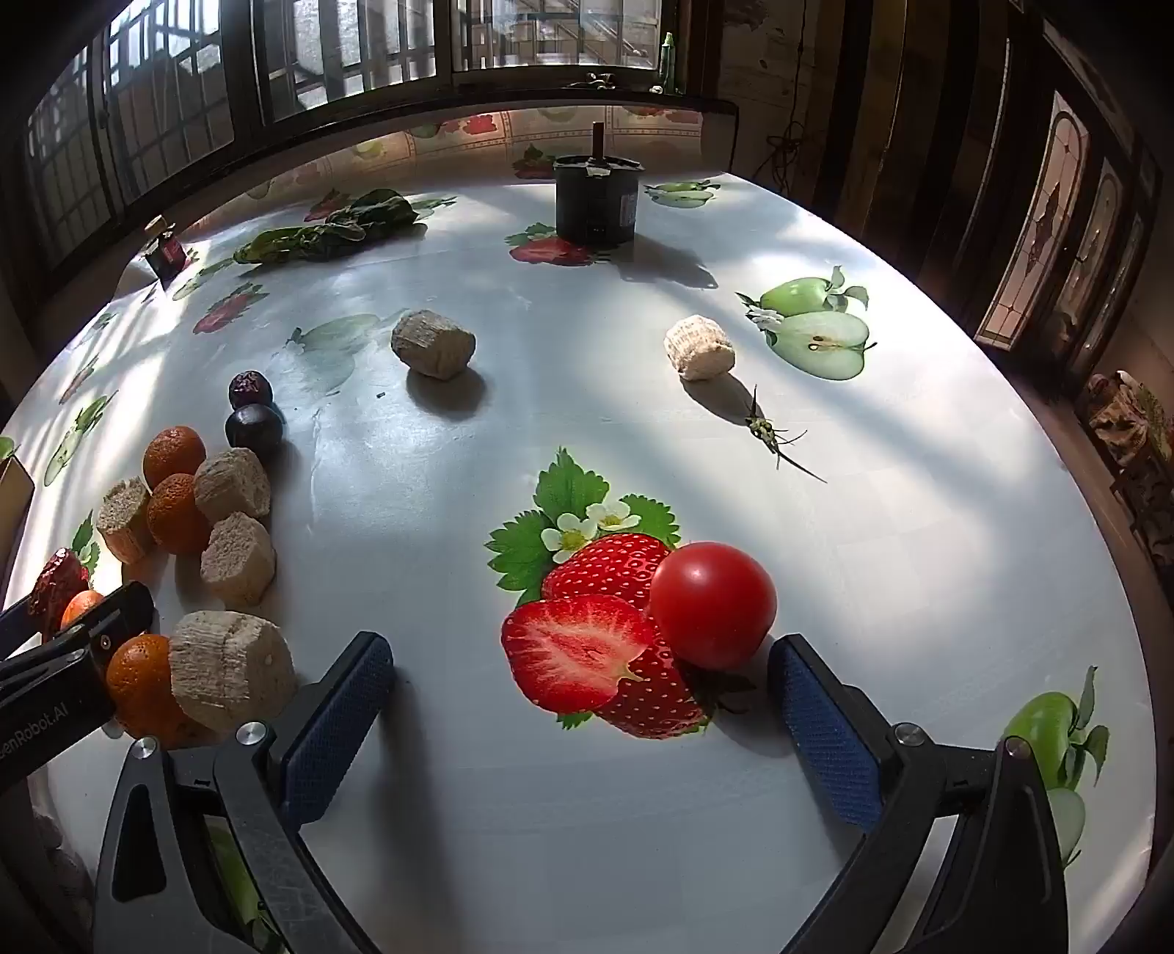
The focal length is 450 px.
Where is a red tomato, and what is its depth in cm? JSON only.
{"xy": [711, 597], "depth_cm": 9.6}
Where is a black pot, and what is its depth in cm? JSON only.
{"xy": [596, 194], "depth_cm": 24.1}
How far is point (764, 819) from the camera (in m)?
0.09
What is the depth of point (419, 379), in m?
0.18
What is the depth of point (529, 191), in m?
0.37
